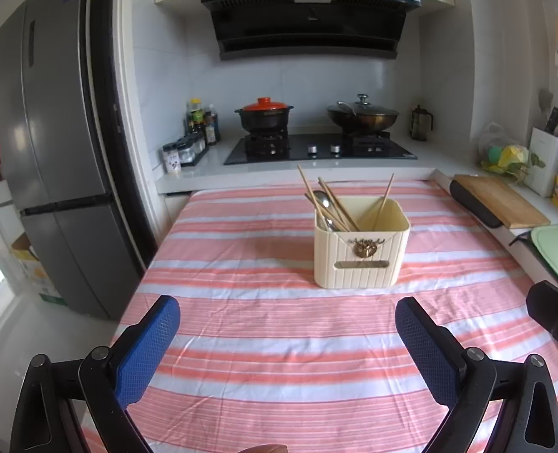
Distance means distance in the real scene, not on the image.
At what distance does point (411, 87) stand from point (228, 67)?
39.02 inches

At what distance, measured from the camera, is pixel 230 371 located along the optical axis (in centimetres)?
32.3

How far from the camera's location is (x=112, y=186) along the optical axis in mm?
783

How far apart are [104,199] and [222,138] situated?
721 millimetres

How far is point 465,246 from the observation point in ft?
1.646

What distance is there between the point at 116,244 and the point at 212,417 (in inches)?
35.42

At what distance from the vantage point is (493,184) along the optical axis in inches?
24.68

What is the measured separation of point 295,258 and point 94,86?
0.832 metres

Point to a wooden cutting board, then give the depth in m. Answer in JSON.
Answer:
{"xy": [501, 201], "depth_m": 0.524}

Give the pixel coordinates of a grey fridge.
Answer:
(59,149)

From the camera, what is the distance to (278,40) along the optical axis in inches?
38.00

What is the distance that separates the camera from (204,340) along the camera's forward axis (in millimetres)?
370

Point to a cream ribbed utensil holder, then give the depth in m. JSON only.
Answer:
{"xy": [361, 247], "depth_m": 0.395}

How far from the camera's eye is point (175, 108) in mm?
1004

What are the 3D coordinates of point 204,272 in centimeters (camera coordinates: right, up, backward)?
(-15.4, -9.4, -50.8)

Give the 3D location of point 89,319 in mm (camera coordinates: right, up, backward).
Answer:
(-1215, -593, -1238)

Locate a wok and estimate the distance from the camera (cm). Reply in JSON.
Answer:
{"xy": [362, 116], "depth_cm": 88.7}

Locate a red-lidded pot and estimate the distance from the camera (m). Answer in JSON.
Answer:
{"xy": [264, 113], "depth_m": 0.947}

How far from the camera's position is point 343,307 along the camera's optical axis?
412 millimetres

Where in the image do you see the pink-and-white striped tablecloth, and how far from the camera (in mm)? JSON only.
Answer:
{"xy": [272, 324], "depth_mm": 394}

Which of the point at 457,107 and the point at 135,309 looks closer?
the point at 135,309

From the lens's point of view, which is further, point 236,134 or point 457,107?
point 236,134

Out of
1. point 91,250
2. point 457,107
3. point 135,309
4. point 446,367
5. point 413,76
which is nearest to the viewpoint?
point 446,367
